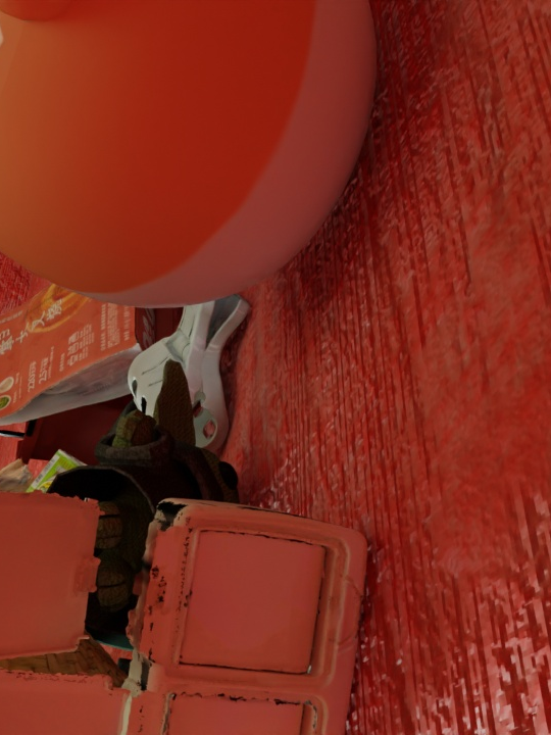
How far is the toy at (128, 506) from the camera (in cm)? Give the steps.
Edge pixels: (177, 363), (109, 644)
Physical size: about 16.9 cm
Apparent size = sqrt((177 - 109)^2 + (644 - 363)^2) = 289 px
Focal length: about 940 px
Depth = focal length * physical size / apparent size = 940 * 16.9 / 289 = 55.0 cm
